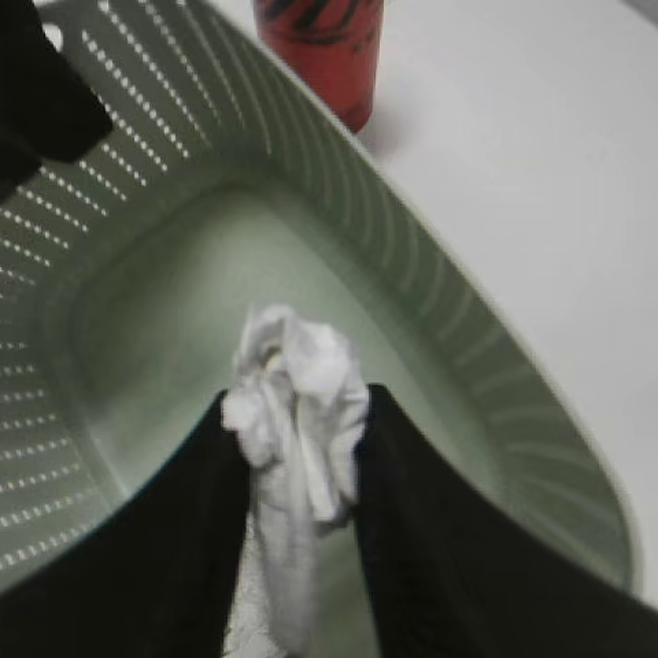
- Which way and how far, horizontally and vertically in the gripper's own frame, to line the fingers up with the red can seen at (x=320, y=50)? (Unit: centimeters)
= right 1.0 / up 5.3
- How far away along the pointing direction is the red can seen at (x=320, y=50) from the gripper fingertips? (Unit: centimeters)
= 20.7
